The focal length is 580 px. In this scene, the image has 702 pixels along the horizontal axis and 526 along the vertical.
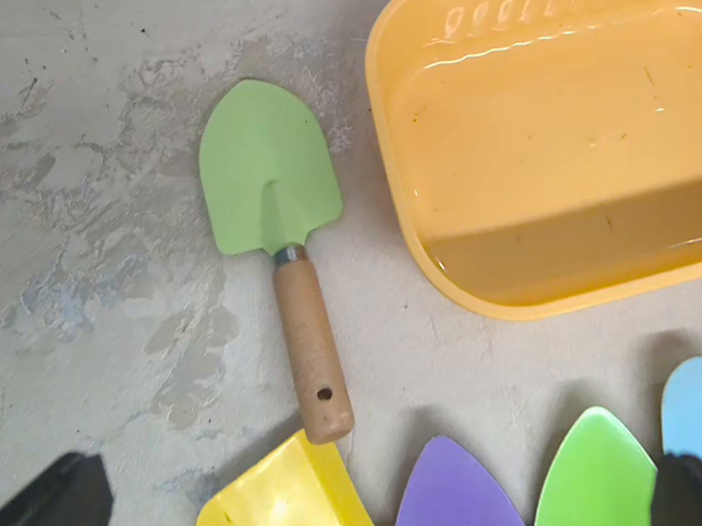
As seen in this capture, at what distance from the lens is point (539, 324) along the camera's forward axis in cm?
30.4

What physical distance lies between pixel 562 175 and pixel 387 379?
139 millimetres

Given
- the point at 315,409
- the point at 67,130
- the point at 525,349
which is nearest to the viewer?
the point at 315,409

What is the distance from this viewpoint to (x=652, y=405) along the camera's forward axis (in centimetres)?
29.4

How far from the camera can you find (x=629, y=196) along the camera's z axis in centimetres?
30.6

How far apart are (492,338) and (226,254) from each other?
5.72 inches

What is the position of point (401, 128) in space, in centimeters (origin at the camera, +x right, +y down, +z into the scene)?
(2.9, -7.4, 32.2)

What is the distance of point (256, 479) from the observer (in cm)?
28.9

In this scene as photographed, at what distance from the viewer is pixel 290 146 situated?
31.8 cm

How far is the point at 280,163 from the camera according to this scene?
0.317 m

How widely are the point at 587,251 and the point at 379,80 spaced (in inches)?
5.52

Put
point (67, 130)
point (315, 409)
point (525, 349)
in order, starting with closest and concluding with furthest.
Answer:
point (315, 409) < point (525, 349) < point (67, 130)

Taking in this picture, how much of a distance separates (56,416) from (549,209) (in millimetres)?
268

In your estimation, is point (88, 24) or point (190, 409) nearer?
point (190, 409)

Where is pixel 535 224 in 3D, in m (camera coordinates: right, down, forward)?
(0.099, -0.021, 0.308)

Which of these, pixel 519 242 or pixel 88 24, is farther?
pixel 88 24

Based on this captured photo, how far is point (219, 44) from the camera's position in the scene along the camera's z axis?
1.102 ft

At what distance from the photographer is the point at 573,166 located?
31.1 cm

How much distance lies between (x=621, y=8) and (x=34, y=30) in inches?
13.99

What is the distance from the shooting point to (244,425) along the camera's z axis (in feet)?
0.995

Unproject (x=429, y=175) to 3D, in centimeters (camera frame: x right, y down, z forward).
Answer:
(4.3, -4.8, 31.8)

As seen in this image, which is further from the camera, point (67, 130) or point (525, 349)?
point (67, 130)

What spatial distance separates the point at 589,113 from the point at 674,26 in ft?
0.258
